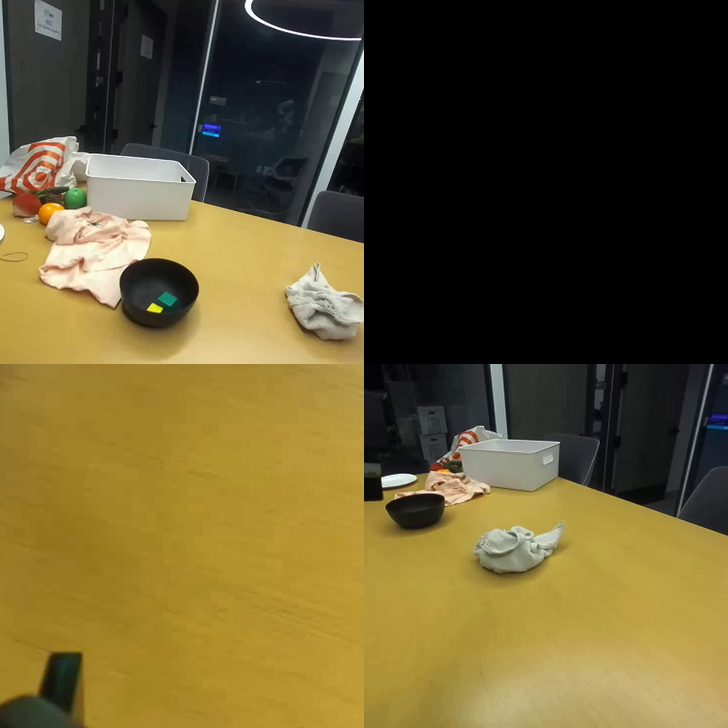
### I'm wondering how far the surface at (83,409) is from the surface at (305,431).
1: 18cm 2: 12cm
2

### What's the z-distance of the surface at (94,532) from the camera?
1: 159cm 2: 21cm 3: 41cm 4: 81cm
3

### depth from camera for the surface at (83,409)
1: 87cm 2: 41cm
2

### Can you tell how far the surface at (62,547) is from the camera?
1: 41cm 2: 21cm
1

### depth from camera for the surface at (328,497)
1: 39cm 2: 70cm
1

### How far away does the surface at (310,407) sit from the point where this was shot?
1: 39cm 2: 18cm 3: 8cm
1

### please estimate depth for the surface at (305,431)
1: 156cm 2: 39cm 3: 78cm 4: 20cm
2

